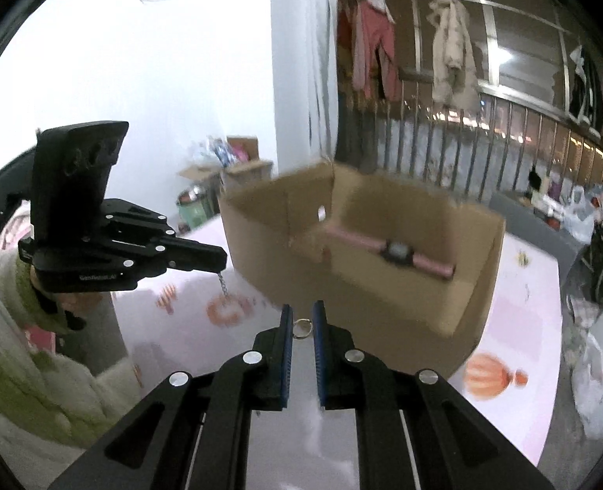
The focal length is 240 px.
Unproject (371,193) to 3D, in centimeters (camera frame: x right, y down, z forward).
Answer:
(11.1, -8.2, 36.6)

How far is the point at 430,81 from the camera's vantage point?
1.537 metres

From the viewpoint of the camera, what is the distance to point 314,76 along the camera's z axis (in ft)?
3.865

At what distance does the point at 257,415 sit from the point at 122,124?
268 millimetres

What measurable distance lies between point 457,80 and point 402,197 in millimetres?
1610

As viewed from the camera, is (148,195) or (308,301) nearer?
(308,301)

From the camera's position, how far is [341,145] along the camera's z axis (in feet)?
6.796

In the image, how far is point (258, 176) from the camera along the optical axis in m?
1.496

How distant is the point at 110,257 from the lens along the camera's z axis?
0.115 m

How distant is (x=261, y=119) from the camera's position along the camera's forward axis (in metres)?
1.280

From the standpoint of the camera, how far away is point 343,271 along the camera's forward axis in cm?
32.8

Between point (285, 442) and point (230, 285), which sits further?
point (230, 285)

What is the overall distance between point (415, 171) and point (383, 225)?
2.140 meters

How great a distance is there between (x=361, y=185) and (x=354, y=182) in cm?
1.5

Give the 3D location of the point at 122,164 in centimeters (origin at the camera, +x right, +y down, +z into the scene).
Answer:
(-110.4, -51.2, 111.7)

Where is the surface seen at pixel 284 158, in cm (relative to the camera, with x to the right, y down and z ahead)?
(-10.2, -52.3, 138.5)

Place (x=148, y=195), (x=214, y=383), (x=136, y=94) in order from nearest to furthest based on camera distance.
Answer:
1. (x=214, y=383)
2. (x=136, y=94)
3. (x=148, y=195)

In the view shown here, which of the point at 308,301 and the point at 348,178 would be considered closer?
the point at 308,301

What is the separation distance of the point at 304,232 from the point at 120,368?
1.182ft

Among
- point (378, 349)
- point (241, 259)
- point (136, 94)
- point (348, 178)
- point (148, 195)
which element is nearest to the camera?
point (378, 349)

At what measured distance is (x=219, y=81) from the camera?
133.6 cm

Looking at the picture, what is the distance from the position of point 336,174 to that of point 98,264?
37.3cm

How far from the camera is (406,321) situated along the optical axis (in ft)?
0.429
